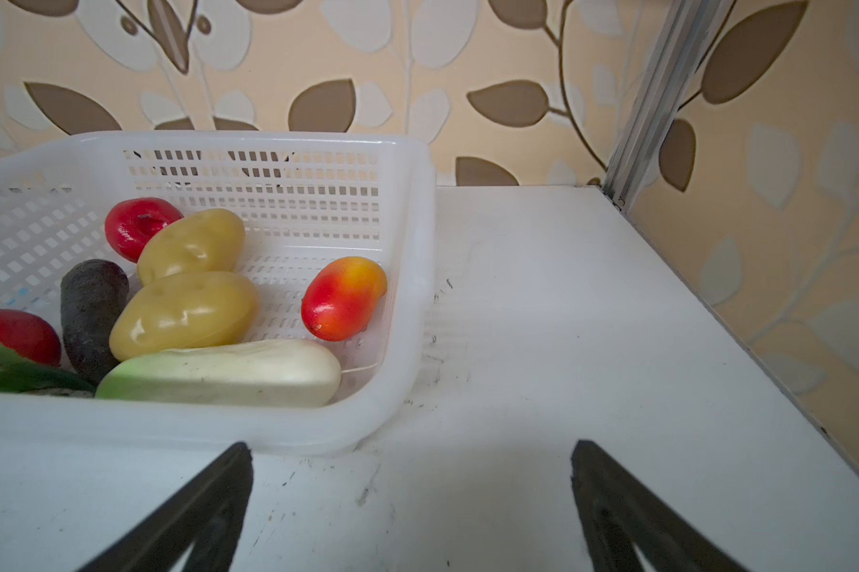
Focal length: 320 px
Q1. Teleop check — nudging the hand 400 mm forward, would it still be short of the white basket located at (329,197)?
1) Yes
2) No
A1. 2

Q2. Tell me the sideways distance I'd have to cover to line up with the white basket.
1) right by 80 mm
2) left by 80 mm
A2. 2

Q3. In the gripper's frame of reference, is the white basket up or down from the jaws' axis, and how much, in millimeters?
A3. up by 10 mm

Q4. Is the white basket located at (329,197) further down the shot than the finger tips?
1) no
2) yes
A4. 1

